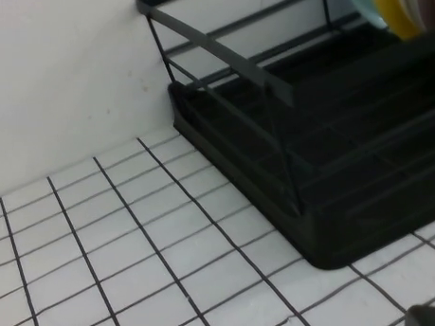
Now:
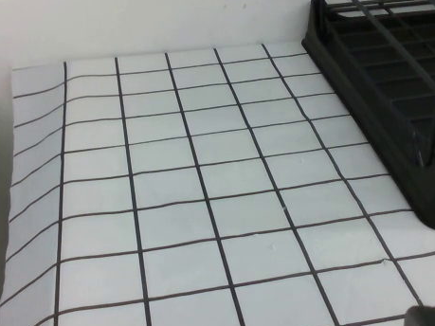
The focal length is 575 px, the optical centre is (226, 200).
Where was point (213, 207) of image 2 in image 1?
[120, 320]
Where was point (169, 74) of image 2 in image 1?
[54, 197]
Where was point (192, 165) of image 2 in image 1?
[93, 283]
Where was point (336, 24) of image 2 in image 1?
[194, 102]
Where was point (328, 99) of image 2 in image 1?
[207, 173]
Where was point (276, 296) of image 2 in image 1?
out of view
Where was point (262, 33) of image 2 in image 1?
[135, 128]
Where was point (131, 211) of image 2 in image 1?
out of view
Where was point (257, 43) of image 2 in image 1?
[132, 138]
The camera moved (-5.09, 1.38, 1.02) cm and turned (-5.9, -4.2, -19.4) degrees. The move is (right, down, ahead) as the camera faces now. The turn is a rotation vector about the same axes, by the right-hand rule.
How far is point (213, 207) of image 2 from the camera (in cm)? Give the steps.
Match in image 1: (120, 320)
Lens distortion: small
Without the rotation = (120, 320) rotated by (5.9, 4.2, 19.4) degrees = (140, 226)
Shift in x = 140 - 213 = -73 px
Pixels from centre = 140 - 226 = -86 px
Depth = (focal length × move right - pixels from centre × move ahead) / shift = (575 × (-5.09) - (-86) × 1.02) / (-73) = (-2926.75 - (-87.72)) / (-73) = -2839.03 / (-73) = 38.9 cm
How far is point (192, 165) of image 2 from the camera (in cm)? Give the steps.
Match in image 1: (93, 283)
Lens distortion: small
Without the rotation = (93, 283) rotated by (5.9, 4.2, 19.4) degrees = (127, 183)
Shift in x = 127 - 192 = -65 px
Pixels from centre = 127 - 226 = -99 px
Depth = (focal length × move right - pixels from centre × move ahead) / shift = (575 × (-5.09) - (-99) × 1.02) / (-65) = (-2926.75 - (-100.98)) / (-65) = -2825.77 / (-65) = 43.5 cm
